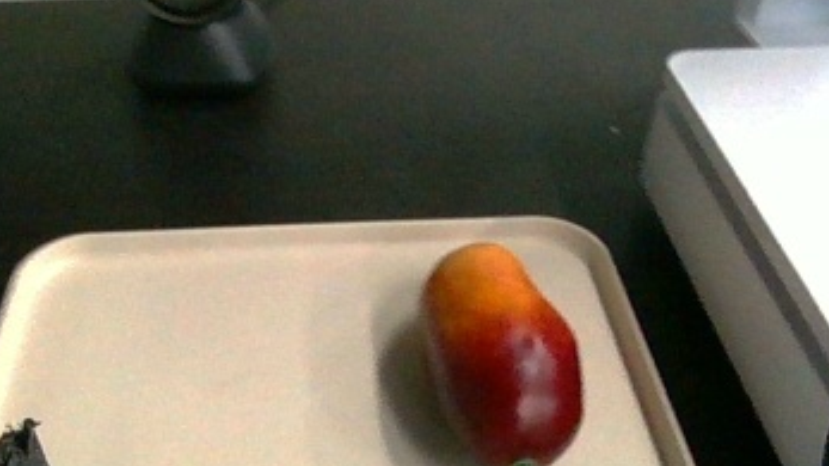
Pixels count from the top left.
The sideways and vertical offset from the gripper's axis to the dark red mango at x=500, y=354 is 5.1 cm right and 16.1 cm down.
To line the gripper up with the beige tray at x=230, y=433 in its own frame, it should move 5.9 cm left and 21.5 cm down.
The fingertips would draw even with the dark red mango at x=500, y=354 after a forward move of 22.5 cm.
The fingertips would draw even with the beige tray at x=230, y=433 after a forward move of 24.0 cm.
